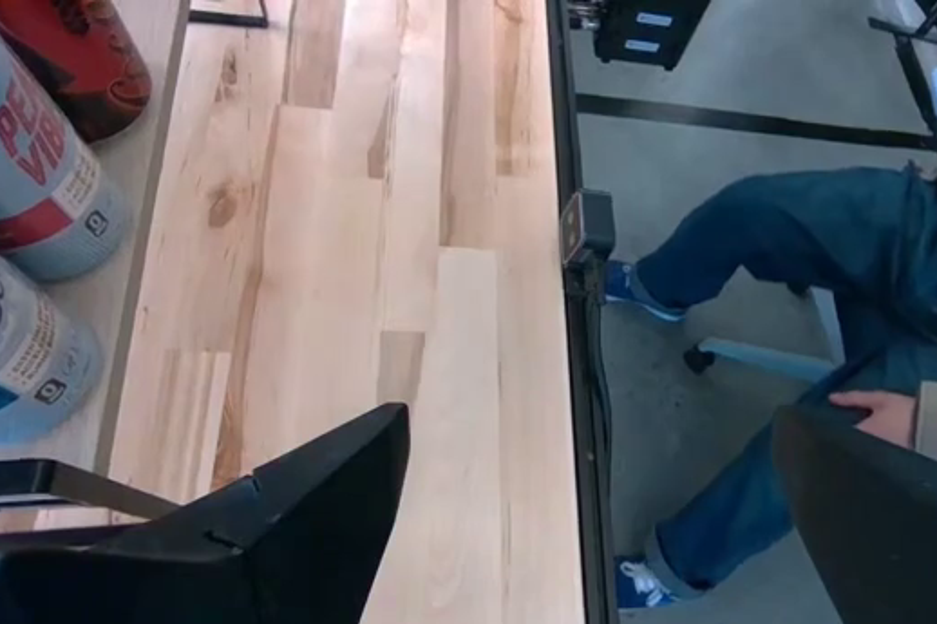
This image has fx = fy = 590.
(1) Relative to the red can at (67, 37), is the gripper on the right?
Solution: Yes
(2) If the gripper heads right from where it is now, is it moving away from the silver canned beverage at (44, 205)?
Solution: Yes
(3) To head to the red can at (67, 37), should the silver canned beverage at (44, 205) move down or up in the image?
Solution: Up
